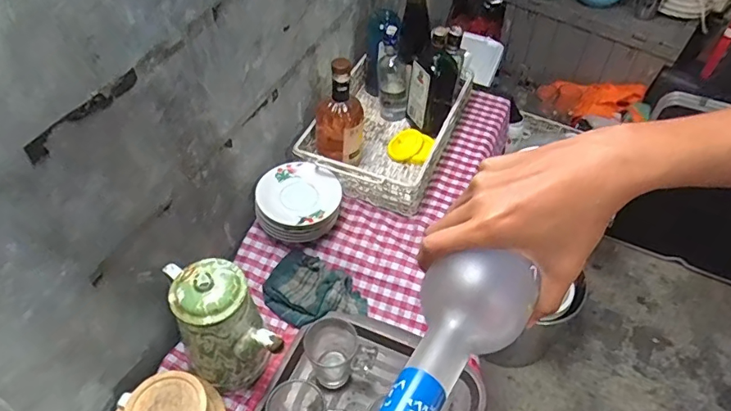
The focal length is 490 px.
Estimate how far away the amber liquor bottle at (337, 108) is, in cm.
94.4
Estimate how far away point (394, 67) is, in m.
1.028
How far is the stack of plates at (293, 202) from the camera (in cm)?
89.8
